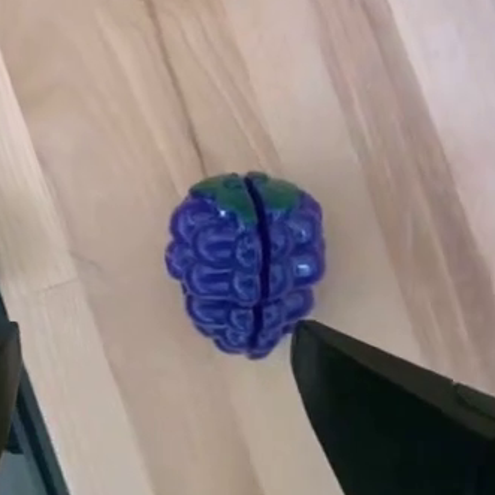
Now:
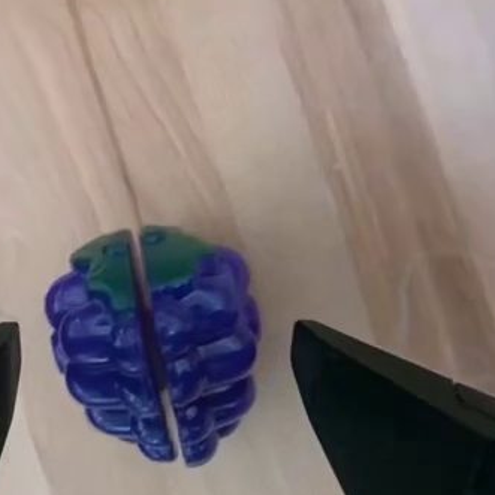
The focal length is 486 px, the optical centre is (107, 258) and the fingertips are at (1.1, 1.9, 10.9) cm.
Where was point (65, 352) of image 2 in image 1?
[193, 256]
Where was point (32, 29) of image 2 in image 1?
[116, 26]
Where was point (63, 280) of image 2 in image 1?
[187, 206]
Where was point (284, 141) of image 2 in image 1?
[321, 114]
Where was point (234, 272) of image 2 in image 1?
[312, 208]
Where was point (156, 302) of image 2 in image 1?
[270, 220]
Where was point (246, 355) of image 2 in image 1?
[315, 271]
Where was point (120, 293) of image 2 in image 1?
[243, 213]
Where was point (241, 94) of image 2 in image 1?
[288, 79]
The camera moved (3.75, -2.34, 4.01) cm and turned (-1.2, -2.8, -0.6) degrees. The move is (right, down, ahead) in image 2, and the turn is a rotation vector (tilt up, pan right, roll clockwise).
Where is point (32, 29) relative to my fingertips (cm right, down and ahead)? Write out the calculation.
Same point in image 1: (116, 26)
Lens distortion: small
Without the rotation = (116, 26) rotated by (1.2, 2.8, 0.6) degrees = (143, 13)
Parallax in x = 143 - 32 = 111 px
Pixels from centre = 143 - 107 = 36 px
Depth = (focal length · move right - pixels from centre · move ahead) / parallax = (486 · 3.75 - 36 · 4.01) / 111 = (1822.5 - 144.36) / 111 = 1678.14 / 111 = 15.1 cm
Right of the camera = (x - centre x) · depth / focal length = (32 - 107) · 15.1 / 486 = -2.3 cm
Down from the camera = (y - centre y) · depth / focal length = (29 - 258) · 15.1 / 486 = -7.1 cm
Offset = (right, down, depth) - fingertips = (-2.3, -7.1, 15.1) - (1.1, 1.9, 10.9) = (-3.4, -9.0, 4.2) cm
Is that point where the fingertips would close? no
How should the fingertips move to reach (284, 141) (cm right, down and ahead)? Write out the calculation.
Same point in image 1: (321, 114)
Lens distortion: small
Without the rotation = (321, 114) rotated by (1.2, 2.8, 0.6) degrees = (353, 102)
Parallax in x = 353 - 284 = 69 px
Pixels from centre = 353 - 107 = 246 px
Depth = (focal length · move right - pixels from centre · move ahead) / parallax = (486 · 3.75 - 246 · 4.01) / 69 = (1822.5 - 986.46) / 69 = 836.04 / 69 = 12.1 cm
Right of the camera = (x - centre x) · depth / focal length = (284 - 107) · 12.1 / 486 = 4.4 cm
Down from the camera = (y - centre y) · depth / focal length = (141 - 258) · 12.1 / 486 = -2.9 cm
Offset = (right, down, depth) - fingertips = (4.4, -2.9, 12.1) - (1.1, 1.9, 10.9) = (3.3, -4.8, 1.2) cm
Is that point where the fingertips would close? no
